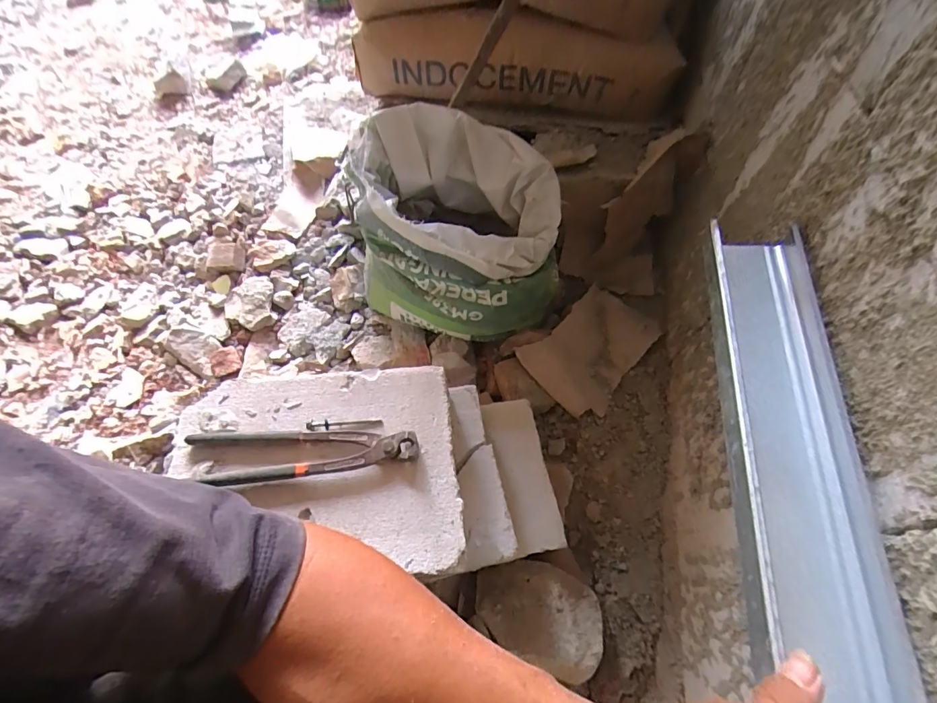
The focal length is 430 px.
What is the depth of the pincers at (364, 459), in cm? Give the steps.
Endpoints: (191, 445), (418, 442)
True span ~ 21.8 cm
Apparent span = sqrt((418 - 191)**2 + (445 - 442)**2) = 227 px
Distance from the camera = focal length * true span / apparent span = 430 * 21.8 / 227 = 41.3 cm
